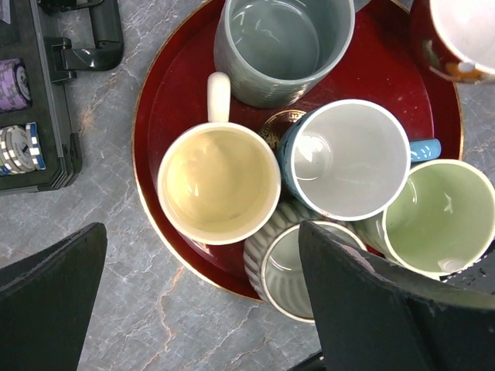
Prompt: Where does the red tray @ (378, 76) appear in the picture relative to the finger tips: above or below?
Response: above

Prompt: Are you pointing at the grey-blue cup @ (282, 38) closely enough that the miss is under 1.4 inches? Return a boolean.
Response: false

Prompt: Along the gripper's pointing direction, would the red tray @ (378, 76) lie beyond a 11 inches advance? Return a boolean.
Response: false

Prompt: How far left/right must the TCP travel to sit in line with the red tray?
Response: right 6.7 inches

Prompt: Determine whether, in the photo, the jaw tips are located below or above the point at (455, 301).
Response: above

